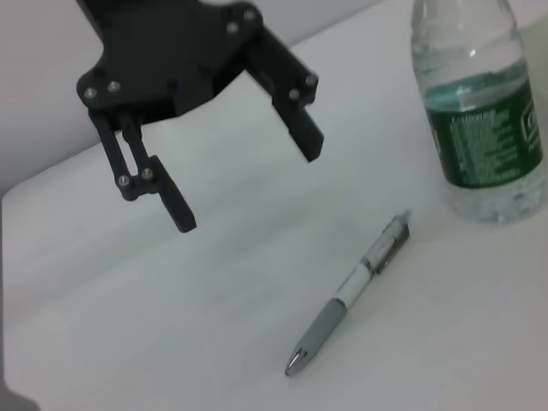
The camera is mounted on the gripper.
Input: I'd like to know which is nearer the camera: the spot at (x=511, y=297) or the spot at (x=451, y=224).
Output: spot at (x=511, y=297)
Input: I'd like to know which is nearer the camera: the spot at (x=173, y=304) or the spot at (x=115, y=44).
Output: spot at (x=115, y=44)
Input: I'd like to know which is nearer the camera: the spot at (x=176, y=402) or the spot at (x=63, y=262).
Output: spot at (x=176, y=402)
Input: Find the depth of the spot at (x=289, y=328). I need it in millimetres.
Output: 402
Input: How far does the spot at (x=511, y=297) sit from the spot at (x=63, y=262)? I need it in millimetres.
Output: 386
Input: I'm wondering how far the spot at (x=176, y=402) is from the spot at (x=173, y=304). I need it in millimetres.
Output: 97
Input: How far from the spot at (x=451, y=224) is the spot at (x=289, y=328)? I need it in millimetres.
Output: 123
